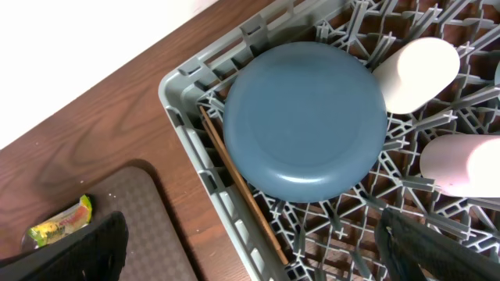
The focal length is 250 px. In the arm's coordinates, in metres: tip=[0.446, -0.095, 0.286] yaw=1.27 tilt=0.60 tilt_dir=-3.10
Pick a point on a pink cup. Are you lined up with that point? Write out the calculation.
Pink cup: at (461, 165)
Spot straight below the gripper: (287, 193)
Gap right in the image ≈ 0.171 m
Gap up in the image ≈ 0.031 m
Image right, in the arm's axes = (cos(yaw), sin(yaw)) = (cos(1.27), sin(1.27)) = (0.296, 0.955)
Image up, in the arm's axes = (-sin(yaw), cos(yaw)) = (-0.955, 0.296)
Move = gap right * image right + gap up * image up = 0.171 * (0.296, 0.955) + 0.031 * (-0.955, 0.296) = (0.021, 0.172) m
Target = tip + move = (0.446, -0.095) + (0.021, 0.172) = (0.467, 0.077) m
Distance to move = sqrt(0.021^2 + 0.172^2) = 0.173 m
Lined up (within 0.02 m)? 0.173 >= 0.02, so no
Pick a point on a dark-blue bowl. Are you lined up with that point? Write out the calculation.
Dark-blue bowl: at (305, 117)
Spot straight below the gripper: (287, 193)
Gap right in the image ≈ 0.021 m
Gap up in the image ≈ 0.082 m
Image right, in the arm's axes = (cos(yaw), sin(yaw)) = (cos(1.27), sin(1.27)) = (0.296, 0.955)
Image up, in the arm's axes = (-sin(yaw), cos(yaw)) = (-0.955, 0.296)
Move = gap right * image right + gap up * image up = 0.021 * (0.296, 0.955) + 0.082 * (-0.955, 0.296) = (-0.072, 0.044) m
Target = tip + move = (0.446, -0.095) + (-0.072, 0.044) = (0.374, -0.051) m
Distance to move = sqrt((-0.072)^2 + 0.044^2) = 0.084 m
Lined up (within 0.02 m)? 0.084 >= 0.02, so no
